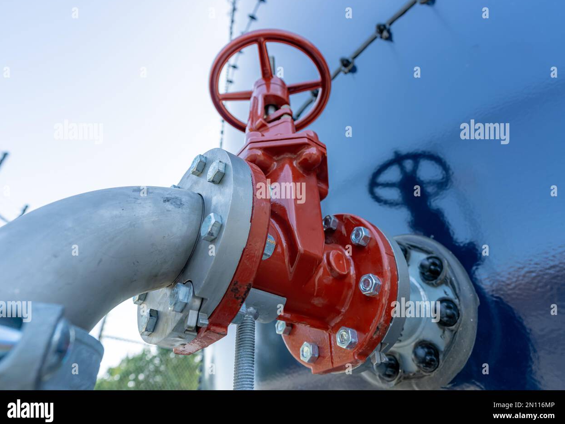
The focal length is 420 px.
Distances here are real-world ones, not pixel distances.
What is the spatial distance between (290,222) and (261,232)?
0.12 metres

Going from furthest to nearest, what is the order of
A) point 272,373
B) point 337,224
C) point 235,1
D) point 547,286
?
point 235,1 > point 272,373 > point 337,224 > point 547,286

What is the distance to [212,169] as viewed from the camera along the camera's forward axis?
0.54 metres

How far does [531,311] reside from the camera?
625mm

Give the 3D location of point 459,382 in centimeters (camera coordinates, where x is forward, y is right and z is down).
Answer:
(70, 29, 28)

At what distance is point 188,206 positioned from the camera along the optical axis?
1.71 feet

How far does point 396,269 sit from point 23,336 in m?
0.51

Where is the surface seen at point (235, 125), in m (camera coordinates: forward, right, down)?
(0.99, -0.11, -0.20)

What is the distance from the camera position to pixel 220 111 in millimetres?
958

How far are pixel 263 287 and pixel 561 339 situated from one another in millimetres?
417

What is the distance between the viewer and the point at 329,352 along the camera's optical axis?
26.7 inches

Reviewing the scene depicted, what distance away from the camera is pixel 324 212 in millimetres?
1180

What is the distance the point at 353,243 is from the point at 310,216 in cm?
10

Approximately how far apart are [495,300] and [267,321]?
0.36 metres

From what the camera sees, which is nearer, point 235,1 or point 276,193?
point 276,193

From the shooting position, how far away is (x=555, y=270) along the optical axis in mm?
613

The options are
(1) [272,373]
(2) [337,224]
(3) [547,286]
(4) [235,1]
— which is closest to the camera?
(3) [547,286]

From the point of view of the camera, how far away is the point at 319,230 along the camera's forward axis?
0.65m

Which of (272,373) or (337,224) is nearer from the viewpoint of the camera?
(337,224)

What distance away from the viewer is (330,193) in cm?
116

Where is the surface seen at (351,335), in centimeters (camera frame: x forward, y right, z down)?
(63, 10, 18)

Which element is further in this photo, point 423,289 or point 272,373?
point 272,373

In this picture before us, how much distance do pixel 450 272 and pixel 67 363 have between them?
626 mm
